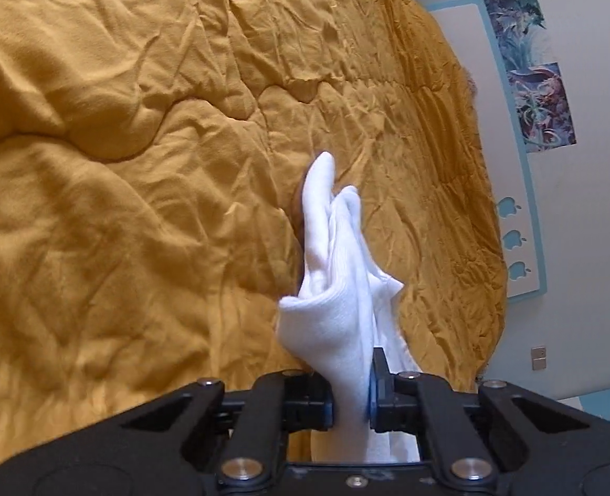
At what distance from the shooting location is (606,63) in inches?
51.30

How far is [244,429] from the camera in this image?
0.073 meters

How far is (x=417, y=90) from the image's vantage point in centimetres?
121.7

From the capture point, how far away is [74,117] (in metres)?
0.121

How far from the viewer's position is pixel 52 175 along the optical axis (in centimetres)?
11.2

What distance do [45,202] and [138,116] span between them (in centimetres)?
6.8

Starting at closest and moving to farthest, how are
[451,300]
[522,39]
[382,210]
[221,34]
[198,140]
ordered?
[198,140] → [221,34] → [382,210] → [451,300] → [522,39]

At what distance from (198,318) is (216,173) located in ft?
0.266

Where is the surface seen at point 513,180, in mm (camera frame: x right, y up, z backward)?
(971, 328, -1646)

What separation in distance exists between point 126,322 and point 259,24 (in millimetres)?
243

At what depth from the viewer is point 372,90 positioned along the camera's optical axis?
0.655m

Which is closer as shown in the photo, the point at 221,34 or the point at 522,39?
the point at 221,34

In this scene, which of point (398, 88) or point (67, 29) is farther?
point (398, 88)

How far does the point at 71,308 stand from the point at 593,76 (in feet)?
6.782

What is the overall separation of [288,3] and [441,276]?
0.919 metres

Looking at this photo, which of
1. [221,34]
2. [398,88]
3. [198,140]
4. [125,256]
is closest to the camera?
[125,256]

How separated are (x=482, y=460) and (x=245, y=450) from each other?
4.3cm

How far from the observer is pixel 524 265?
1747mm

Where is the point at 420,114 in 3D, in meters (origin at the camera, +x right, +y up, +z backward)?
(0.380, 0.456, -1.238)

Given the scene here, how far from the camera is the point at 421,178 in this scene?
3.410ft

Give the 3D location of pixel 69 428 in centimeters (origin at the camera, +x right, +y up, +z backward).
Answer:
(-7.6, -5.5, -9.7)

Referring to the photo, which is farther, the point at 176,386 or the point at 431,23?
the point at 431,23

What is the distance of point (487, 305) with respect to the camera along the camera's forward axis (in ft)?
5.012
